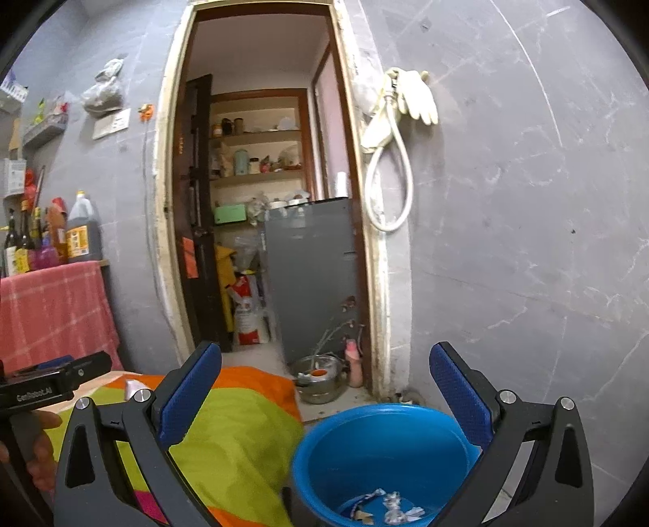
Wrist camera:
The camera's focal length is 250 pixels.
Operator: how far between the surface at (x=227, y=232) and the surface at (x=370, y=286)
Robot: Taking depth into account, the surface at (x=227, y=232) and the surface at (x=370, y=286) are 132.6 cm apart.
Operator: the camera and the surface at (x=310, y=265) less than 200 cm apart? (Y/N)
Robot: Y
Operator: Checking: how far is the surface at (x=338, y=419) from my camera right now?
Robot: The surface at (x=338, y=419) sits 37.4 cm from the camera.
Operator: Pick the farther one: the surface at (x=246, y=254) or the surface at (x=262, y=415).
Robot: Between the surface at (x=246, y=254) and the surface at (x=262, y=415), the one lying at greater depth is the surface at (x=246, y=254).
